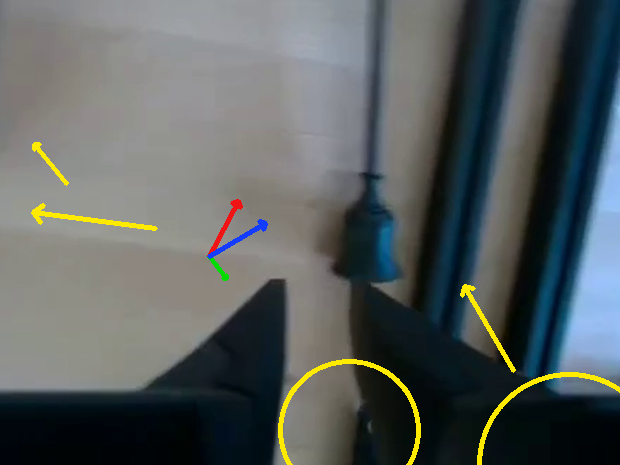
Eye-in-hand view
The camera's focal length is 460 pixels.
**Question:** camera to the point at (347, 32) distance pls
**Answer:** 8.1 inches

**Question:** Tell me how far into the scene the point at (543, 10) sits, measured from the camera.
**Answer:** 8.5 inches

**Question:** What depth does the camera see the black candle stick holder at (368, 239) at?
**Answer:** 7.9 inches

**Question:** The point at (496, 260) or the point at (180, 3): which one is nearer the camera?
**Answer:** the point at (180, 3)

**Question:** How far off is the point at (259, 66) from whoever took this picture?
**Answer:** 7.9 inches

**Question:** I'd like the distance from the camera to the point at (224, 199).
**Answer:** 8.1 inches

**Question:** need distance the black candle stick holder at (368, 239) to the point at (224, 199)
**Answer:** 2.6 inches

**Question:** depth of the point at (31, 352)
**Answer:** 7.8 inches

